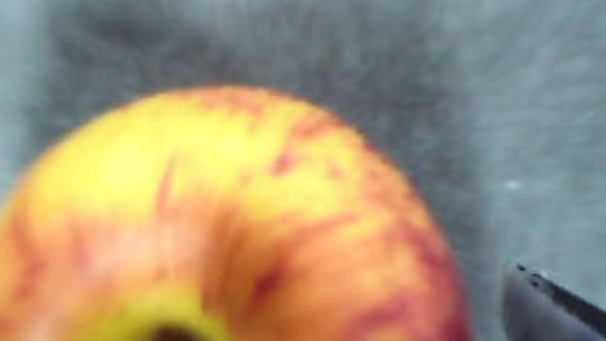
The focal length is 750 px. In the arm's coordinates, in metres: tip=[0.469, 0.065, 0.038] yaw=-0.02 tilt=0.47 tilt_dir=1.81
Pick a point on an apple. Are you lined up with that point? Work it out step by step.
Apple: at (207, 313)
Spot straight below the gripper: (257, 279)
Gap right in the image ≈ 0.000 m
Gap up in the image ≈ 0.001 m
Image right, in the arm's axes = (cos(yaw), sin(yaw)) = (cos(-0.02), sin(-0.02)) = (1.000, -0.020)
Image up, in the arm's axes = (-sin(yaw), cos(yaw)) = (0.020, 1.000)
Move = gap right × image right + gap up × image up = 0.000 × (1.000, -0.020) + 0.001 × (0.020, 1.000) = (0.000, 0.001) m
New position = tip + move = (0.469, 0.065) + (0.000, 0.001) = (0.469, 0.066) m
Distance to move = √(0.000² + 0.001²) = 0.001 m
Lined up (within 0.02 m)? 0.001 < 0.02, so yes
